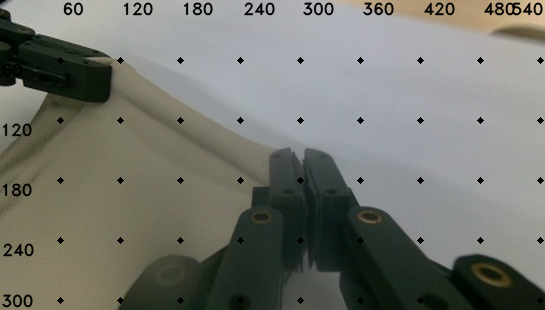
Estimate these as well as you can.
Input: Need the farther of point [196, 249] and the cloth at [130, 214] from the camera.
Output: the cloth at [130, 214]
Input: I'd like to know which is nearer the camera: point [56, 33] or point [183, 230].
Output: point [183, 230]
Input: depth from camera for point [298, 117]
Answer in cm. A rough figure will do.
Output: about 17 centimetres
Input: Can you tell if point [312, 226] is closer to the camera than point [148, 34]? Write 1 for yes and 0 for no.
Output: 1
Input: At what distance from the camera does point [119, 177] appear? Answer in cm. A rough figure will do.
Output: about 16 centimetres
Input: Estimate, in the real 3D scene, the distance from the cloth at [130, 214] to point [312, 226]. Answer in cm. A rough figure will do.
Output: about 10 centimetres
